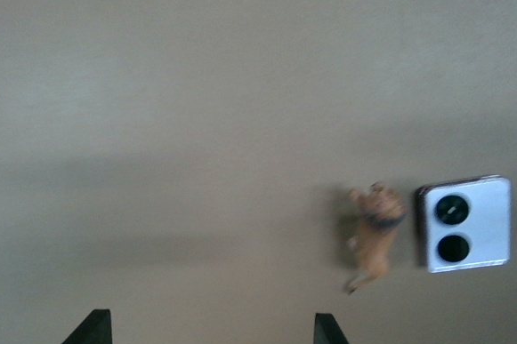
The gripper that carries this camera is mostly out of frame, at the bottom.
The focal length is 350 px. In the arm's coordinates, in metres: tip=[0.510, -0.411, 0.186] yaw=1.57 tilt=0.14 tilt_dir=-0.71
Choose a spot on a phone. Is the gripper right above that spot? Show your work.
Phone: pixel (462, 214)
Going straight down, the gripper lands at: (242, 225)
Error right in the image ≈ 0.208 m
Error up in the image ≈ 0.015 m
Image right, in the arm's axes = (cos(yaw), sin(yaw)) = (cos(1.57), sin(1.57)) = (0.001, 1.000)
Image up, in the arm's axes = (-sin(yaw), cos(yaw)) = (-1.000, 0.001)
Move = error right · image right + error up · image up = 0.208 · (0.001, 1.000) + 0.015 · (-1.000, 0.001) = (-0.015, 0.208) m
Goal = tip + move = (0.510, -0.411) + (-0.015, 0.208) = (0.495, -0.203) m
Distance to move = √((-0.015)² + 0.208²) = 0.209 m
Lined up (within 0.02 m)? 0.209 ≥ 0.02, so no
